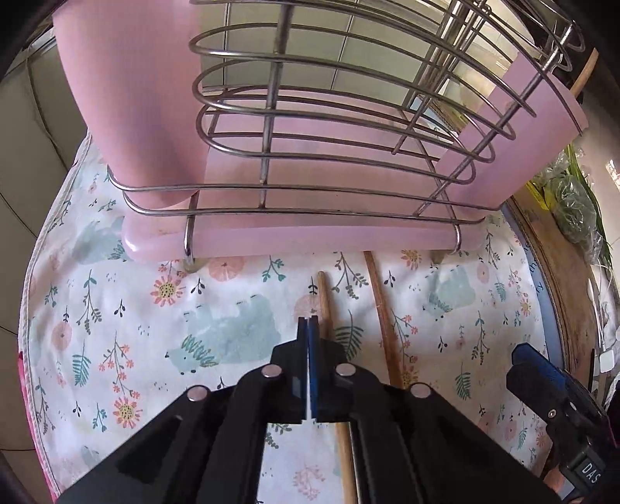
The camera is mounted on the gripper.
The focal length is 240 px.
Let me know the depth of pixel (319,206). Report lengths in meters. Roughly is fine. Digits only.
0.13
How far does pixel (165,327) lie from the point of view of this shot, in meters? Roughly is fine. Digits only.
0.12
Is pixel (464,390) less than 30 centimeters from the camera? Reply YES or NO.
YES
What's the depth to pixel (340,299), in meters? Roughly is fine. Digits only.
0.14
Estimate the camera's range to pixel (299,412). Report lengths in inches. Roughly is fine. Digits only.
3
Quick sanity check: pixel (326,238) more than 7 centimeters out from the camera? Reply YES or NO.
YES
